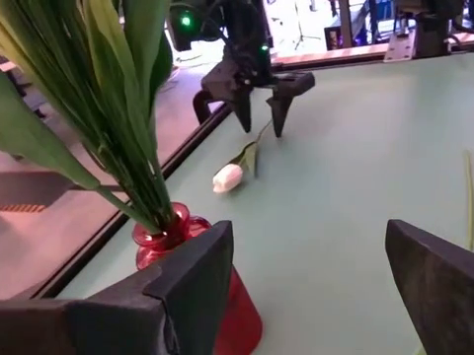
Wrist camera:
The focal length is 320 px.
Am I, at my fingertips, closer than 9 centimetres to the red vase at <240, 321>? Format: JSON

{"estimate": false}

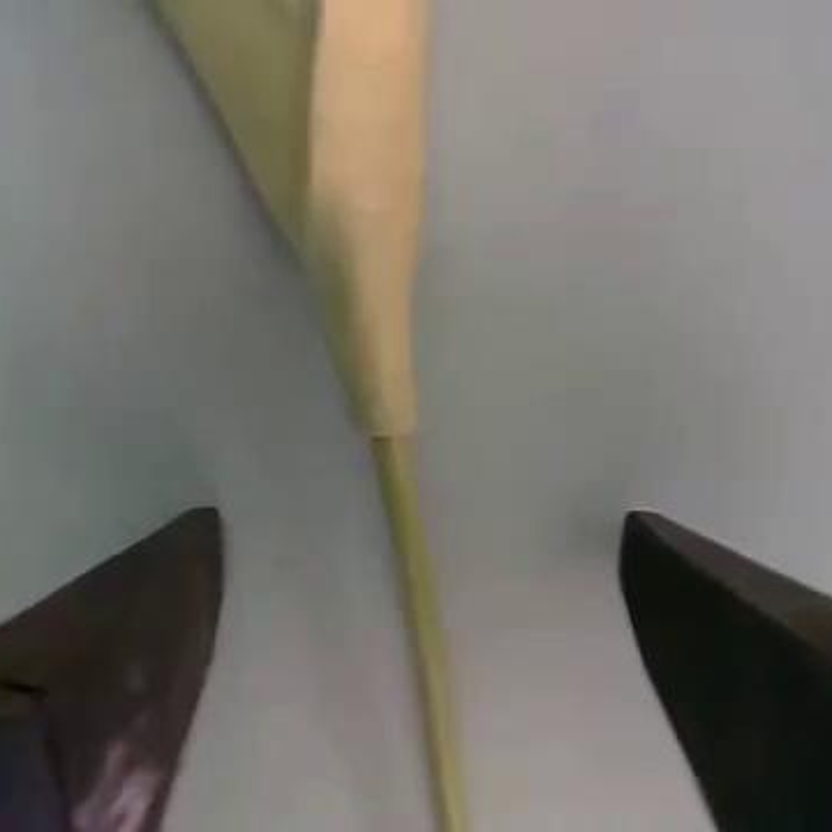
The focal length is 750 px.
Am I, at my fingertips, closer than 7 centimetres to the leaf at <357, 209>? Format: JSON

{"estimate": true}

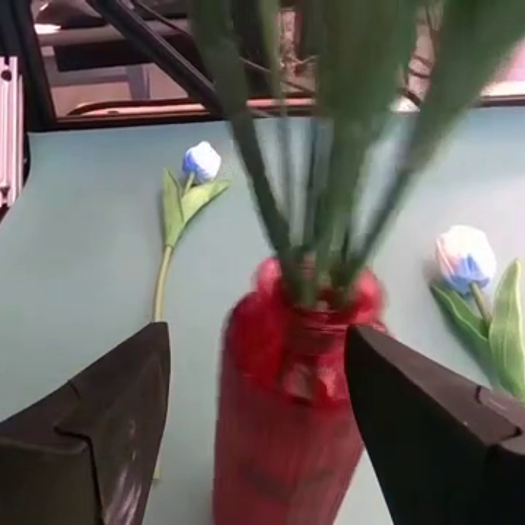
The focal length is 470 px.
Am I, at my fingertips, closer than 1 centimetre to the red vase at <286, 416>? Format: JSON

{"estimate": false}

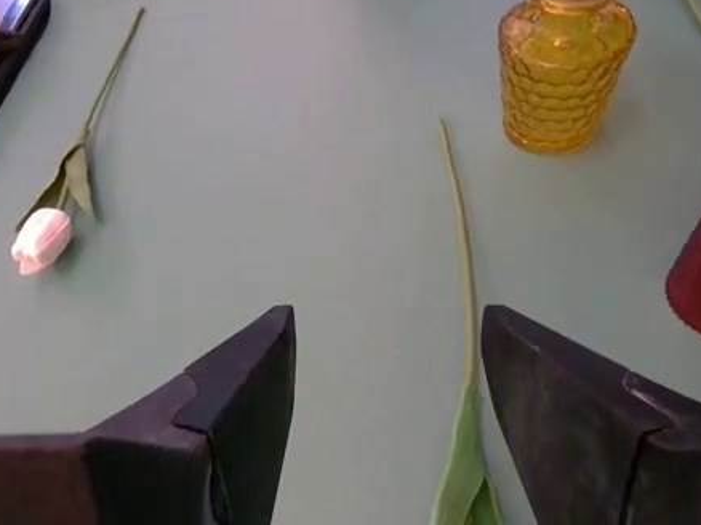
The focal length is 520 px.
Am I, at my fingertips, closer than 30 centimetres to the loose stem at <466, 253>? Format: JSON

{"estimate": true}

